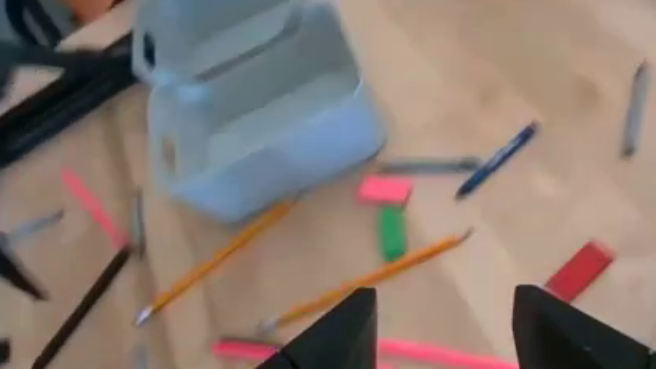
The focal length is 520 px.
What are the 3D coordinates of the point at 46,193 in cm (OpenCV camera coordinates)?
(-32.2, 1.2, 64.0)

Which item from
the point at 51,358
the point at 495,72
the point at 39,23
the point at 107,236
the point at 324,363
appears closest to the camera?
the point at 324,363

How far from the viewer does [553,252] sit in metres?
0.36

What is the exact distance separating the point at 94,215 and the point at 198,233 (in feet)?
0.48

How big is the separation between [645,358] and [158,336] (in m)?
0.46

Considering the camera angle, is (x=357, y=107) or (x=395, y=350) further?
(x=357, y=107)

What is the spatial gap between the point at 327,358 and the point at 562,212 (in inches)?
13.58

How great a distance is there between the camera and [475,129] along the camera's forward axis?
1.436 ft

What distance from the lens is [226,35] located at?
640mm

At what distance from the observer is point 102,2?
84.47 inches

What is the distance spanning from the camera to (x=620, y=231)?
34.2 centimetres

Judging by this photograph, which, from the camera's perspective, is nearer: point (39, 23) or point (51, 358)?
point (51, 358)

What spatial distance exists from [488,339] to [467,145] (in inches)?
6.60

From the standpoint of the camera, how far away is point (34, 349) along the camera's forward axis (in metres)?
0.52

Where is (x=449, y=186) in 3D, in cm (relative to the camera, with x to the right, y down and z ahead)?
(10.1, 0.2, 41.9)

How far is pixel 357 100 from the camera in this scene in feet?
1.33

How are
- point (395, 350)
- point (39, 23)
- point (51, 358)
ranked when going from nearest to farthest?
point (395, 350) < point (51, 358) < point (39, 23)

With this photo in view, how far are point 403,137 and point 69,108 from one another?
0.45 m

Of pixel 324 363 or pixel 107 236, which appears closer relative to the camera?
pixel 324 363

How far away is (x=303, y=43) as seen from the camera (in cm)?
51.0

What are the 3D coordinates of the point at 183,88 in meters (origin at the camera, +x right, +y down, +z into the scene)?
(-0.137, -0.092, 0.527)

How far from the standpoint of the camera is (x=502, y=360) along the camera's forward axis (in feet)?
1.09

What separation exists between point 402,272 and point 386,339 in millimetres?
54
